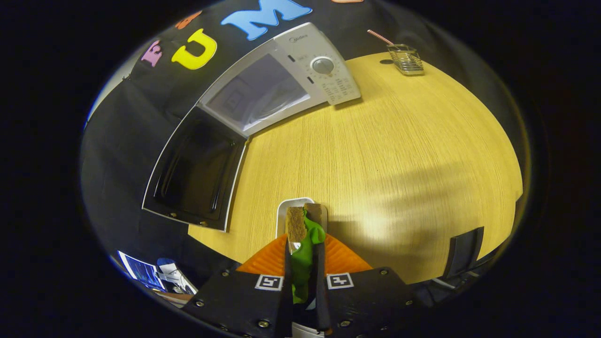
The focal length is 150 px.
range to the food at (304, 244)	4.3 inches
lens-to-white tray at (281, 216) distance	9.5 inches
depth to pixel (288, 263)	3.5 inches
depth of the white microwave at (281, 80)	11.8 inches
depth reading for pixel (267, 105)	15.3 inches
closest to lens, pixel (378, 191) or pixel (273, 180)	pixel (378, 191)
